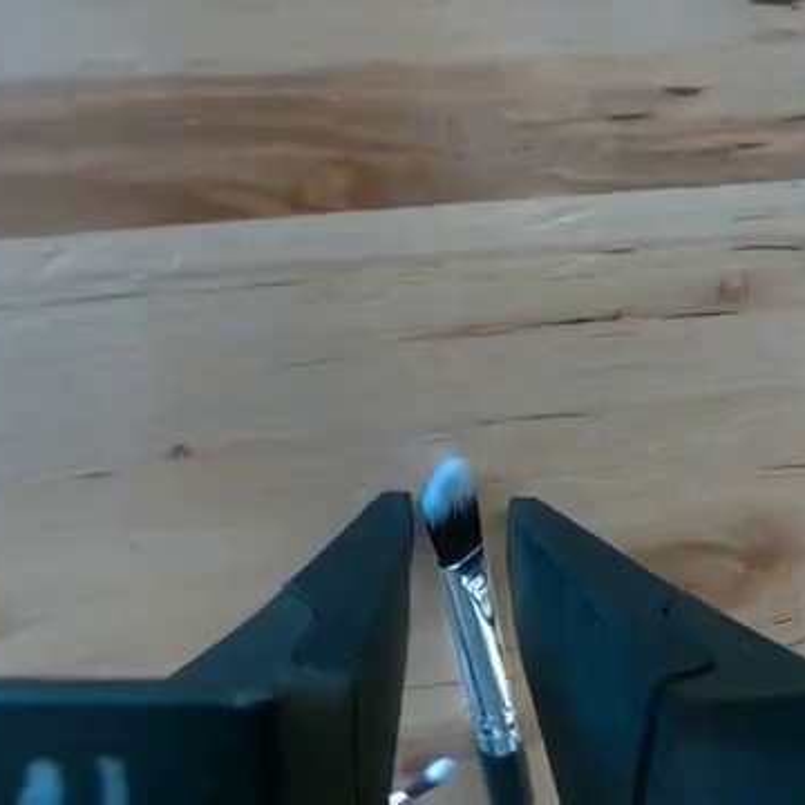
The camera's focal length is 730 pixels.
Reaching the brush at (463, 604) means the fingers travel 1 millimetre left, 7 millimetres down and 7 millimetres back.
